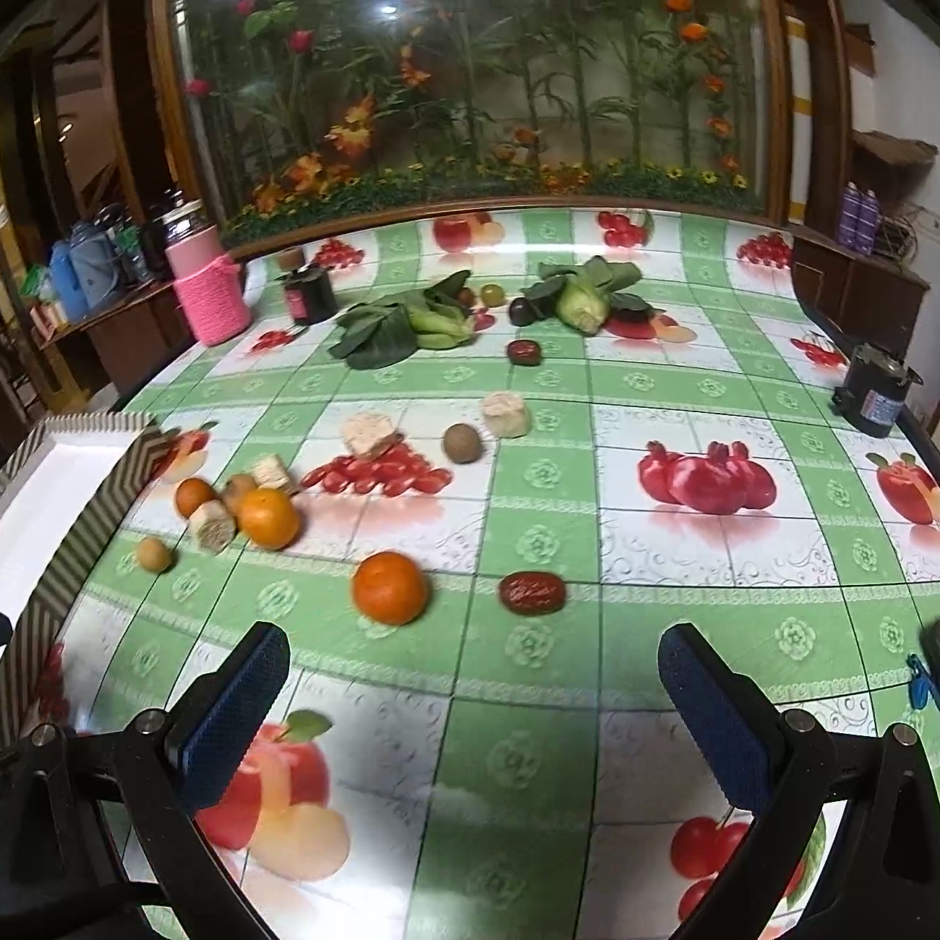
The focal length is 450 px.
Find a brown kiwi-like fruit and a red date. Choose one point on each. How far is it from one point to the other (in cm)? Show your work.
Brown kiwi-like fruit: pixel (461, 443), depth ≈ 24.7 cm
Red date: pixel (532, 594), depth ≈ 17.9 cm
Difference in the image plane ≈ 7.6 cm
Depth difference = 24.7 - 17.9 = 6.8 cm
Total distance = √(difference in the image plane² + depth difference²) = √(7.6² + 6.8²) = 10.2 cm
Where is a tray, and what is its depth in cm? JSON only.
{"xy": [91, 507], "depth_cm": 22.7}
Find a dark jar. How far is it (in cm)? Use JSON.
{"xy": [310, 295], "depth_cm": 42.8}
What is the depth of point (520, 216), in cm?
46.3
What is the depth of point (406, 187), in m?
1.053
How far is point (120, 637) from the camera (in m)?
0.190
